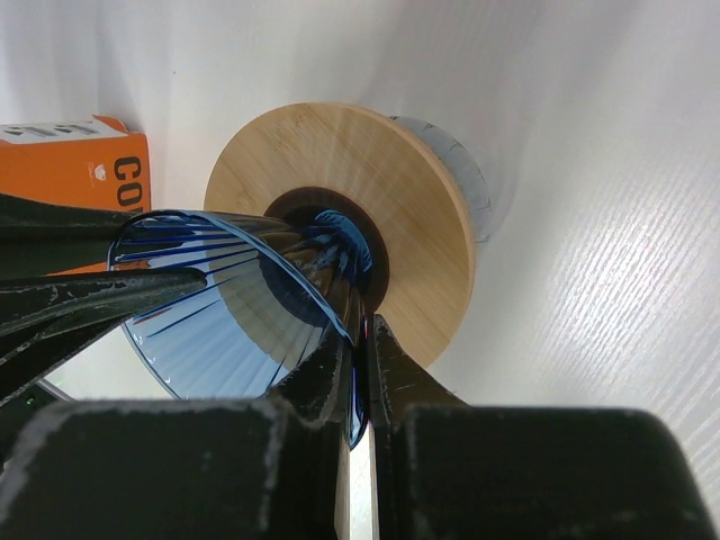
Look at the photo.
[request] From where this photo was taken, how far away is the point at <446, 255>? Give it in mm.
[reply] About 161 mm
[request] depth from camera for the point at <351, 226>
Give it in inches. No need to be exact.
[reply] About 7 in
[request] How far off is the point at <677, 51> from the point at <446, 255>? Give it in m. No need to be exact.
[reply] About 0.15 m
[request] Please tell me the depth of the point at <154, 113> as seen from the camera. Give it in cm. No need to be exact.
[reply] About 32 cm
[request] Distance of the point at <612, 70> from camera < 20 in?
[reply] Yes
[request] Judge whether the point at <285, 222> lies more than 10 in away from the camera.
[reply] No
